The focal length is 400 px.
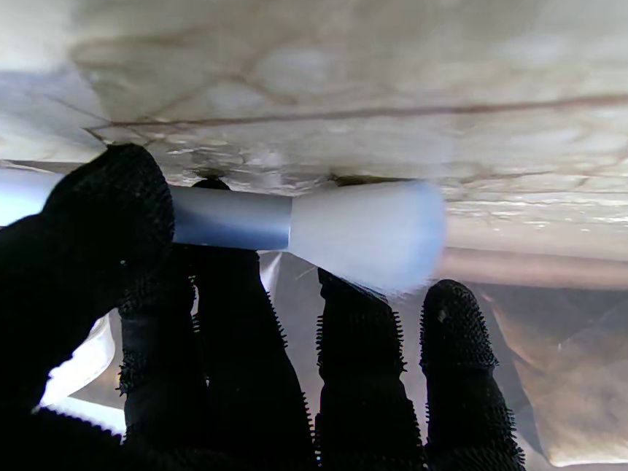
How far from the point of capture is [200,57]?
4.2 centimetres

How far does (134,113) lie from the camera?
6.3 cm

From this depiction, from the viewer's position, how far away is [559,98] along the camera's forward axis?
0.05 m

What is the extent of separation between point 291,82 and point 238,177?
71mm

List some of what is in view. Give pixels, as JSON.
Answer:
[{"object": "brush handle", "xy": [231, 219]}]

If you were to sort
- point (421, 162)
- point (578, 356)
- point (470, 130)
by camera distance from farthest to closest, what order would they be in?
point (578, 356) > point (421, 162) > point (470, 130)

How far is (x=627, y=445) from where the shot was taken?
0.35m

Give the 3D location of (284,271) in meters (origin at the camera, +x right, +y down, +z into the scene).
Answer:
(-0.034, 0.041, 0.449)

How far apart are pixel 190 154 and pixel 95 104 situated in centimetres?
3.0

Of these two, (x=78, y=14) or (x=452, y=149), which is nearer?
(x=78, y=14)

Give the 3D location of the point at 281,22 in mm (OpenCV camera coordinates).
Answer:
(-3, -19, 35)

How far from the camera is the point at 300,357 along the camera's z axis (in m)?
0.42

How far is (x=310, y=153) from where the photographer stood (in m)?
0.08

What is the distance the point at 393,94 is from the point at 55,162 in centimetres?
10.3

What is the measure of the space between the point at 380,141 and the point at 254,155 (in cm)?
2.9

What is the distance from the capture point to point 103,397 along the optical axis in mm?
448

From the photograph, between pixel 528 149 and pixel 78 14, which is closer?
pixel 78 14

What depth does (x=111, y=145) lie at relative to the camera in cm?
7.9
